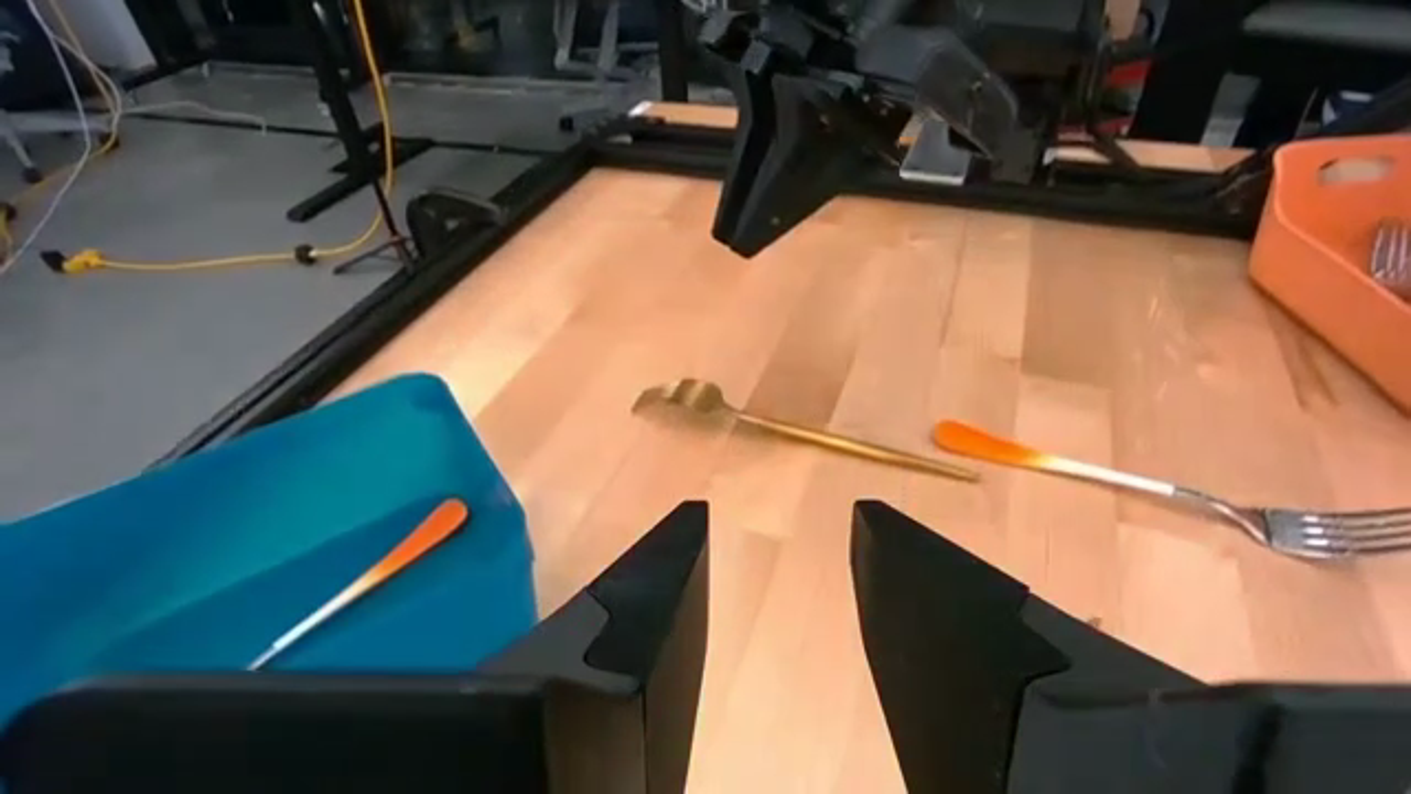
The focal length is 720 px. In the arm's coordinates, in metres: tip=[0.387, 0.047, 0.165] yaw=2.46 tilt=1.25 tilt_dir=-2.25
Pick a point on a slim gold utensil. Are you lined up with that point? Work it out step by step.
Slim gold utensil: pixel (796, 431)
Going straight down, the gripper lands: below the image
Error right in the image ≈ 0.030 m
Error up in the image ≈ 0.211 m
Image right, in the arm's axes = (cos(yaw), sin(yaw)) = (cos(2.46), sin(2.46)) = (-0.777, 0.630)
Image up, in the arm's axes = (-sin(yaw), cos(yaw)) = (-0.630, -0.777)
Move = error right * image right + error up * image up = 0.030 * (-0.777, 0.630) + 0.211 * (-0.630, -0.777) = (-0.156, -0.145) m
Target = tip + move = (0.387, 0.047) + (-0.156, -0.145) = (0.231, -0.098) m
Distance to move = sqrt((-0.156)^2 + (-0.145)^2) = 0.213 m
Lined up (within 0.02 m)? 0.213 >= 0.02, so no
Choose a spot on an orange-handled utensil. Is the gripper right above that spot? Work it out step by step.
Orange-handled utensil: pixel (373, 578)
Going straight down, the gripper lands: below the image
Error right in the image ≈ -0.164 m
Error up in the image ≈ 0.124 m
Image right, in the arm's axes = (cos(yaw), sin(yaw)) = (cos(2.46), sin(2.46)) = (-0.777, 0.630)
Image up, in the arm's axes = (-sin(yaw), cos(yaw)) = (-0.630, -0.777)
Move = error right * image right + error up * image up = -0.164 * (-0.777, 0.630) + 0.124 * (-0.630, -0.777) = (0.049, -0.200) m
Target = tip + move = (0.387, 0.047) + (0.049, -0.200) = (0.436, -0.153) m
Distance to move = sqrt(0.049^2 + (-0.200)^2) = 0.206 m
Lined up (within 0.02 m)? 0.206 >= 0.02, so no
